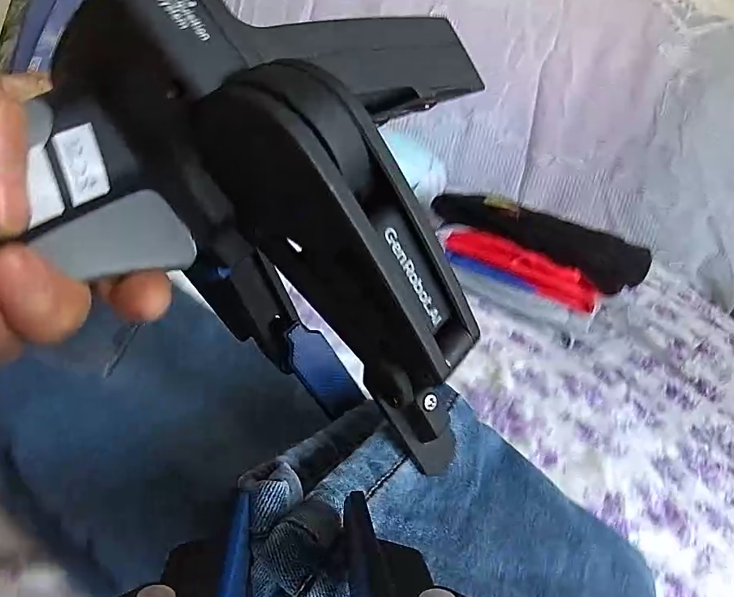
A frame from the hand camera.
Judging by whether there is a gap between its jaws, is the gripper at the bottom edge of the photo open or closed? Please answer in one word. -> Open
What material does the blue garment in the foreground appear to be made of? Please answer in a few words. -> Blue denim fabric
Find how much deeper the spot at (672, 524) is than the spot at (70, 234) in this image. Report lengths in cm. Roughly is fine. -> The offset in depth of the spot at (672, 524) relative to the spot at (70, 234) is 19cm.
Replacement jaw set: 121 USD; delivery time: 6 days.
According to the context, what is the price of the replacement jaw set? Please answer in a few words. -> 121 USD
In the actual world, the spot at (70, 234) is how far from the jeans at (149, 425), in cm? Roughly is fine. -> The jeans at (149, 425) lie at a distance from the spot at (70, 234) of about 11cm.
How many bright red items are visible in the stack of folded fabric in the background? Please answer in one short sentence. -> There is one bright red item in the stack.
